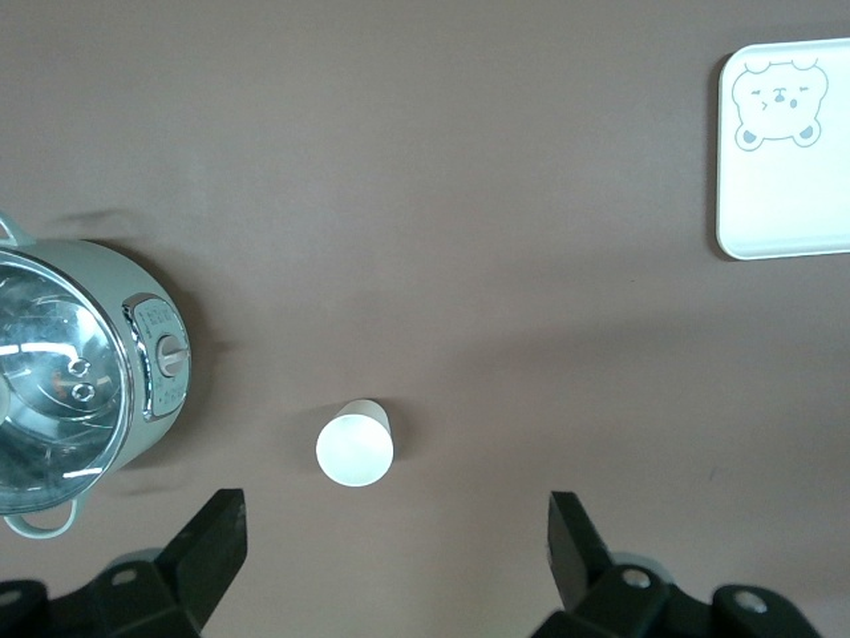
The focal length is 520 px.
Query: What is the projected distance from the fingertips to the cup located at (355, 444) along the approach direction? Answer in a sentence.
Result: Counting only the direction the gripper points, the cup located at (355, 444) is ahead of the jaw tips by 342 mm.
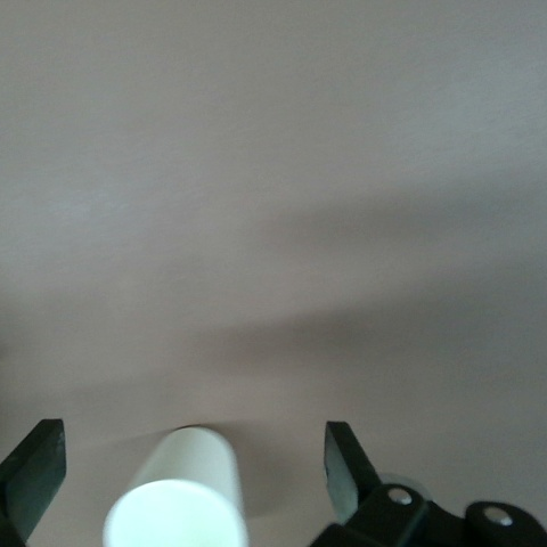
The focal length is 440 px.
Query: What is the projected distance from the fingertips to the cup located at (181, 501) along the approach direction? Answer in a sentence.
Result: Counting only the direction the gripper points, the cup located at (181, 501) is ahead of the jaw tips by 69 mm.
